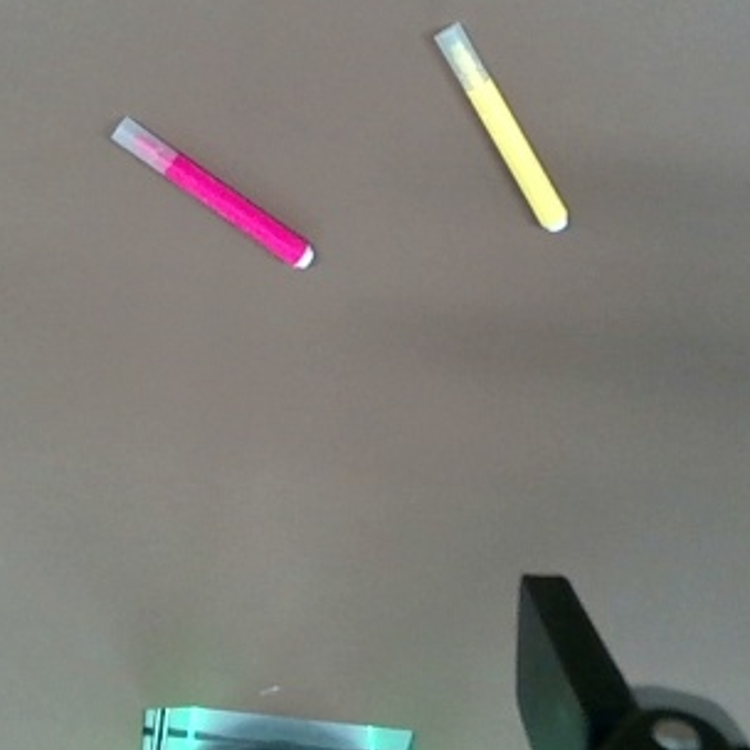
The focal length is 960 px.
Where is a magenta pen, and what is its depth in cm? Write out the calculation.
Pixel: (136, 136)
Edge pixels: (117, 126), (309, 260)
Apparent span = √((309 − 117)² + (260 − 126)²) = 234 px
Real span ≈ 13.2 cm
Distance from the camera = focal length × real span / apparent span = 960 × 13.2 / 234 = 54.2 cm
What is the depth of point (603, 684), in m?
0.116
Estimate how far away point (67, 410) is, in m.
0.599
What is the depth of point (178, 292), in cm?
57.1
